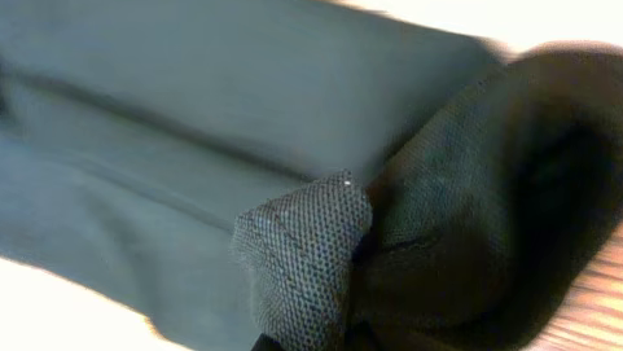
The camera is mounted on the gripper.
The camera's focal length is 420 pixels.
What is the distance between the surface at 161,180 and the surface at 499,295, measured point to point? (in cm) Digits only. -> 15.6
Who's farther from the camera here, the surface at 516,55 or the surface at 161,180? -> surface at 161,180
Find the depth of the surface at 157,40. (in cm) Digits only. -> 19.0
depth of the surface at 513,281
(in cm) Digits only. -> 15.3
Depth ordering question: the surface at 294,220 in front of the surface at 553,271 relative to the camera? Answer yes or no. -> yes
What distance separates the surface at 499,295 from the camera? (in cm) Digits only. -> 15.5
